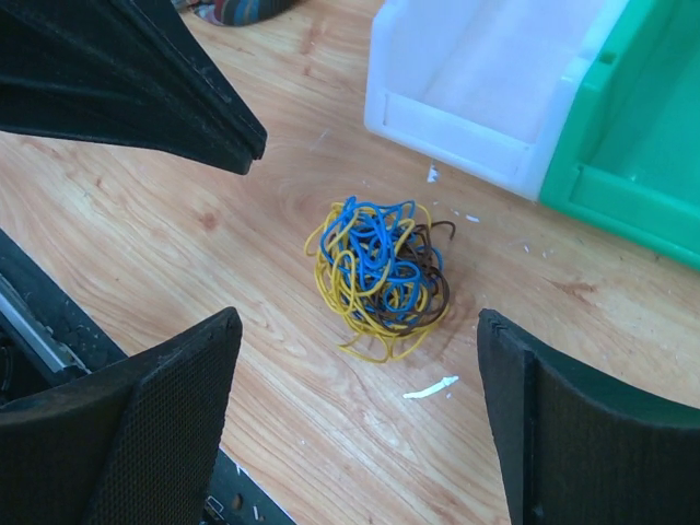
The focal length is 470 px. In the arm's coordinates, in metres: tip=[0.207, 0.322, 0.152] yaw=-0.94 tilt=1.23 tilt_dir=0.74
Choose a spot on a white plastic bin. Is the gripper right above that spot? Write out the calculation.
White plastic bin: at (480, 62)
Going straight down, the gripper lands at: (439, 370)
Gap right in the image ≈ 0.040 m
Gap up in the image ≈ 0.207 m
Image right, in the arm's axes = (cos(yaw), sin(yaw)) = (cos(-0.94), sin(-0.94)) = (0.590, -0.808)
Image up, in the arm's axes = (-sin(yaw), cos(yaw)) = (0.808, 0.590)
Move = gap right · image right + gap up · image up = 0.040 · (0.590, -0.808) + 0.207 · (0.808, 0.590) = (0.191, 0.090) m
Target = tip + move = (0.207, 0.322) + (0.191, 0.090) = (0.398, 0.412) m
Distance to move = √(0.191² + 0.090²) = 0.211 m
Lined up (within 0.02 m)? 0.211 ≥ 0.02, so no
